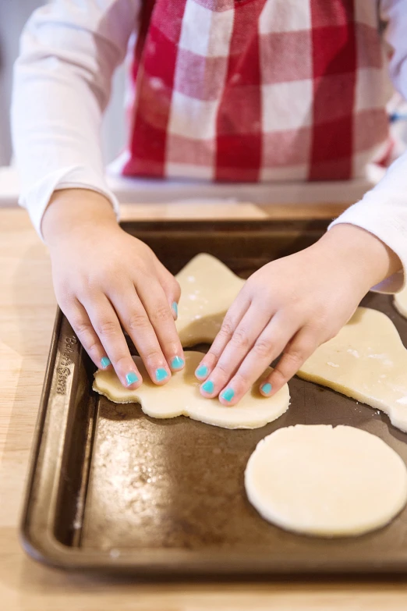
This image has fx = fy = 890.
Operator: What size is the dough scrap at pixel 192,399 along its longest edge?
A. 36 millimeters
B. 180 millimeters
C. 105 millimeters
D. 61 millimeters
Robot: C. 105 millimeters
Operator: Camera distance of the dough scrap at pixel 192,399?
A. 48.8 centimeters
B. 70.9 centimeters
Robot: A. 48.8 centimeters
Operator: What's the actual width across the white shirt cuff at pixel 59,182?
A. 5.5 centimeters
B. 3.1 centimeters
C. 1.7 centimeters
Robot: A. 5.5 centimeters
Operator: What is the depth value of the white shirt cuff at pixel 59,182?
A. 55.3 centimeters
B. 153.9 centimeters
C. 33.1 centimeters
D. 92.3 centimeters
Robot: A. 55.3 centimeters
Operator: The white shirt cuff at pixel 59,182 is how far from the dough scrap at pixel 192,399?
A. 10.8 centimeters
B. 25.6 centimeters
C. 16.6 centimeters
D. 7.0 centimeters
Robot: C. 16.6 centimeters
